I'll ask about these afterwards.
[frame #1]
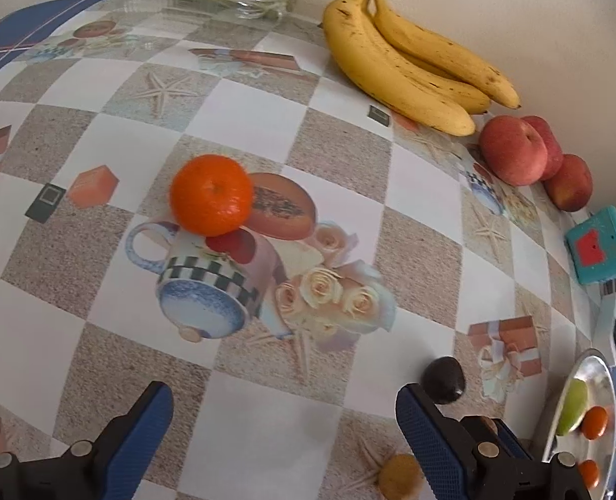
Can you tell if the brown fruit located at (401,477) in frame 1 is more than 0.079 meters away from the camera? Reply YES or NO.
YES
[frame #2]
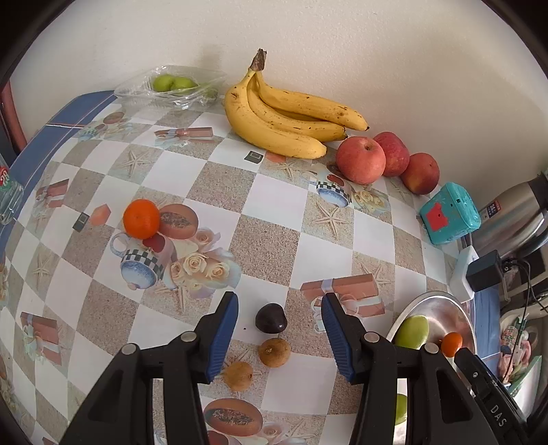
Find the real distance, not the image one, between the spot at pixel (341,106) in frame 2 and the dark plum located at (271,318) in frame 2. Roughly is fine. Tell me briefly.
Close to 0.29 meters.
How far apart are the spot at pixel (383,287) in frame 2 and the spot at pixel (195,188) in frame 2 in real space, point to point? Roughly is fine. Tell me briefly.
roughly 0.24 meters
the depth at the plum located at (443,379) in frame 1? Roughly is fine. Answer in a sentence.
I'd say 0.14 meters.
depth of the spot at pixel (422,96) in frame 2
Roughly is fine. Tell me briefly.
Estimated at 0.24 meters.
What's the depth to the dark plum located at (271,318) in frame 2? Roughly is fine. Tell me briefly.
About 0.16 meters from the camera.
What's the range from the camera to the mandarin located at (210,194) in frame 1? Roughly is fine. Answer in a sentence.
It's 0.13 meters away.
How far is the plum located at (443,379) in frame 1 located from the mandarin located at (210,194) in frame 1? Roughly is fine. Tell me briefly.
About 0.14 meters apart.
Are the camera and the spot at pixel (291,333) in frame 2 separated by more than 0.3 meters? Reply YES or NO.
NO
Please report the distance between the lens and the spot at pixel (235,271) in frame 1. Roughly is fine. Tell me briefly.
Looks like 0.15 meters.
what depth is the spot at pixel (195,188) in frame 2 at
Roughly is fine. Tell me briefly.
About 0.22 meters.
